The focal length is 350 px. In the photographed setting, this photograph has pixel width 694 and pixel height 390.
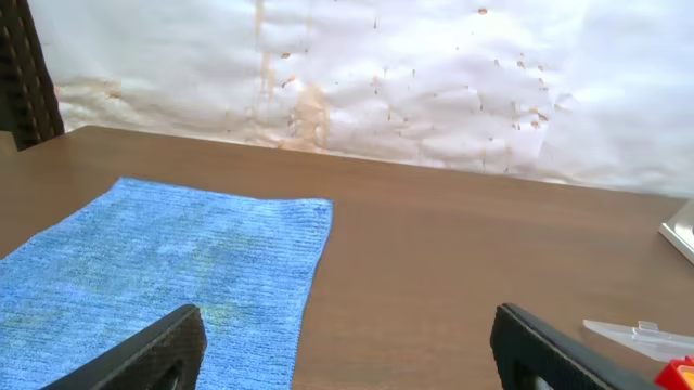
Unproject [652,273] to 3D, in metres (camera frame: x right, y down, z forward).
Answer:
(0.367, 0.092, 0.410)

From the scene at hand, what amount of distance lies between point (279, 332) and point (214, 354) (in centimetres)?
5.2

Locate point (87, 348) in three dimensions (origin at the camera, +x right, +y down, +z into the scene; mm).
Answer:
(-191, 116, 264)

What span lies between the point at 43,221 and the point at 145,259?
5.80 inches

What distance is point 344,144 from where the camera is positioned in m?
0.618

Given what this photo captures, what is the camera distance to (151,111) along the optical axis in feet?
2.087

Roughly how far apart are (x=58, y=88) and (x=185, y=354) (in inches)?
30.06

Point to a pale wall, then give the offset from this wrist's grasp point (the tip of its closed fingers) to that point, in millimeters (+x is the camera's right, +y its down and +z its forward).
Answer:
(435,75), offset (150, -226, 456)

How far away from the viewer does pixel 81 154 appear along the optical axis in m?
0.539

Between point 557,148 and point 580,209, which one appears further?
point 557,148

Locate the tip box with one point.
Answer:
[677,373]

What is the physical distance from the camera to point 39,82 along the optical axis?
0.615 m

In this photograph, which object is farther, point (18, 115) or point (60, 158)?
point (18, 115)

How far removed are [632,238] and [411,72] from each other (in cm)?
38.9

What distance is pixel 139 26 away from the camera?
1.879 ft

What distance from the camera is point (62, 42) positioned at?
59.9 centimetres

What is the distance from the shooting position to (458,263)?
0.392m

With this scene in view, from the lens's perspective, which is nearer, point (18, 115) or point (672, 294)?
point (672, 294)

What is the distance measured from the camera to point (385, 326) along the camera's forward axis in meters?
0.309
